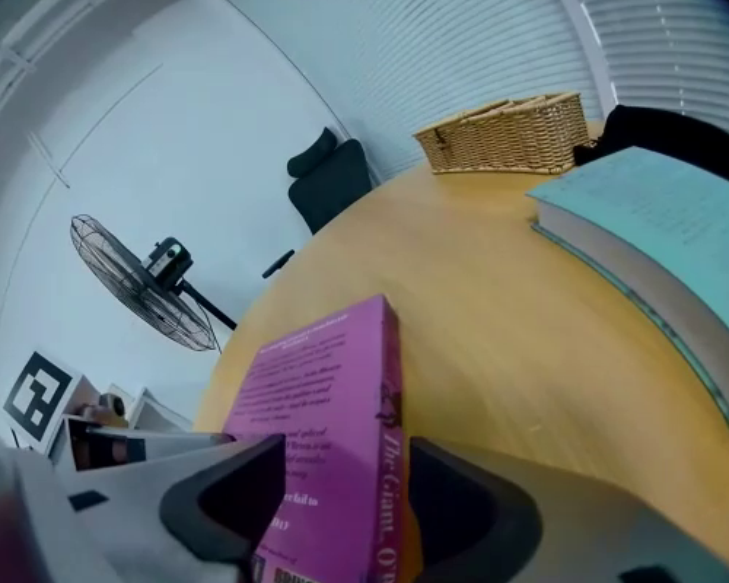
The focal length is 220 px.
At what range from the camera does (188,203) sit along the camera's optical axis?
1.003 metres

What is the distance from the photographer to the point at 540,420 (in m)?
0.081

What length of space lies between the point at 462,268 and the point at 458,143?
28.3 cm

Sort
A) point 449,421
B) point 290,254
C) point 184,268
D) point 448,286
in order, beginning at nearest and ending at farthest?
point 449,421
point 448,286
point 184,268
point 290,254

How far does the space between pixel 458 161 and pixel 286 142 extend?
1.164m

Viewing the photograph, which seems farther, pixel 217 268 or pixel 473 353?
pixel 217 268

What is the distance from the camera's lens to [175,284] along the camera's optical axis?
2.328 ft

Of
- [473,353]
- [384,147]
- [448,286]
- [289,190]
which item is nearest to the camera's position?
[473,353]

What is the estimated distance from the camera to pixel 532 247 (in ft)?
0.542

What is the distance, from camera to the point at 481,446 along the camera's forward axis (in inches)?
3.42

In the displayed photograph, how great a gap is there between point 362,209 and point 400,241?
307 mm

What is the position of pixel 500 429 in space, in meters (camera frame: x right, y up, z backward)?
(0.070, -0.067, -0.089)

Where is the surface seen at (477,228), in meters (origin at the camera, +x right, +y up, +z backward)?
(0.123, 0.071, -0.229)

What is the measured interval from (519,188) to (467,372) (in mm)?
253

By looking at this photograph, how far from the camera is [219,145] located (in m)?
0.991

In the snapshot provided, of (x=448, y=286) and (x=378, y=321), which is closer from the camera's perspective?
(x=378, y=321)

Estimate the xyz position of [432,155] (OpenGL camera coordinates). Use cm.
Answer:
(13.8, 28.0, -41.8)

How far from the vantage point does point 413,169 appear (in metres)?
0.603

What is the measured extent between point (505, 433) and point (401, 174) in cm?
69.4

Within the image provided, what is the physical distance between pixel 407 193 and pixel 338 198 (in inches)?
30.20

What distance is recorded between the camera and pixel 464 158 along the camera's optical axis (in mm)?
353

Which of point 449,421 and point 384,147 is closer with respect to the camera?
point 449,421

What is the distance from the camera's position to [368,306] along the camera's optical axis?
0.148 metres
